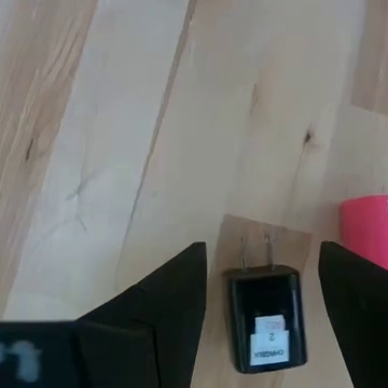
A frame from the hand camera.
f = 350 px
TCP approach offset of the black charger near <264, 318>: 1.9 cm
